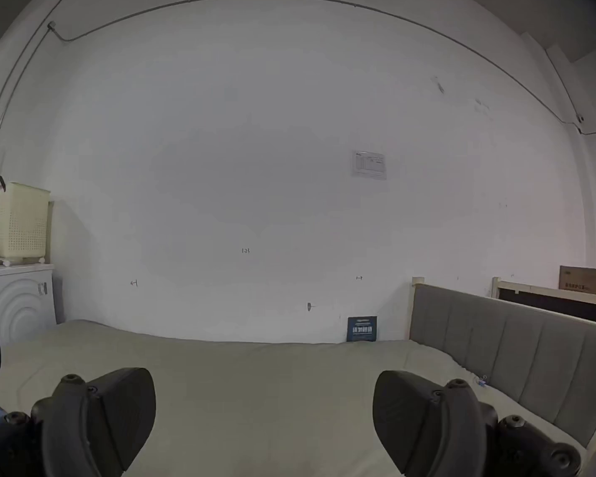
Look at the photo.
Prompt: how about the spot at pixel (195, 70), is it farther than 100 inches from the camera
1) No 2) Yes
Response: 1)

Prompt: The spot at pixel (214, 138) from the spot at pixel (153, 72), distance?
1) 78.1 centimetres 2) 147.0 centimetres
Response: 1)

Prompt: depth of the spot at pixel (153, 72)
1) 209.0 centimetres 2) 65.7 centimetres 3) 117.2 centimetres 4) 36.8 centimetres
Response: 3)

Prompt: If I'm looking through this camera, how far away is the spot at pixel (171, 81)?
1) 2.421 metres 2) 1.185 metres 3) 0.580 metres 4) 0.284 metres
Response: 2)

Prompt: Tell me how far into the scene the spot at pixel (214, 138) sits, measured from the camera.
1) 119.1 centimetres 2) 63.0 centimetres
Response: 1)

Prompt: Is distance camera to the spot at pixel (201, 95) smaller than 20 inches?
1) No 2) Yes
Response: 1)

